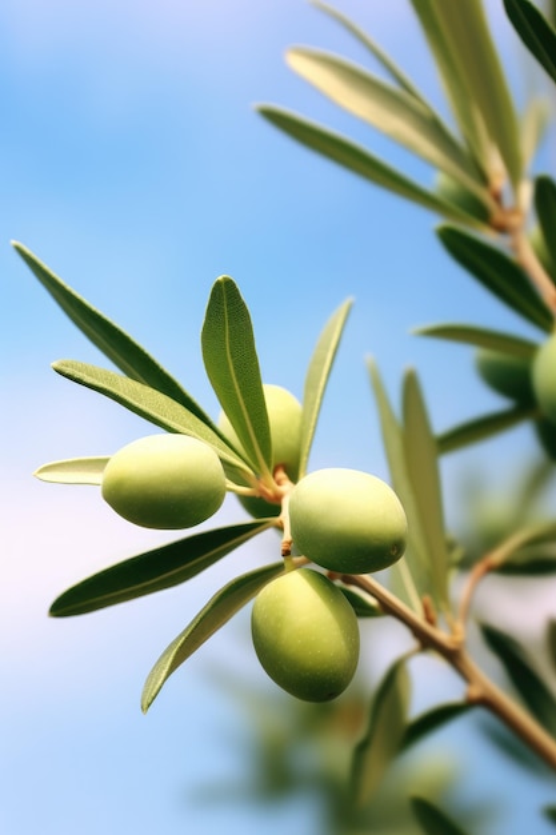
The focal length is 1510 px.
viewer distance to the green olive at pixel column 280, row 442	265 mm
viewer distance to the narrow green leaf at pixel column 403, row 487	315 mm
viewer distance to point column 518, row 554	362 mm
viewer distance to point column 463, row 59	348 mm
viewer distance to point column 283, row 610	236 mm
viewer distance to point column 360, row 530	231 mm
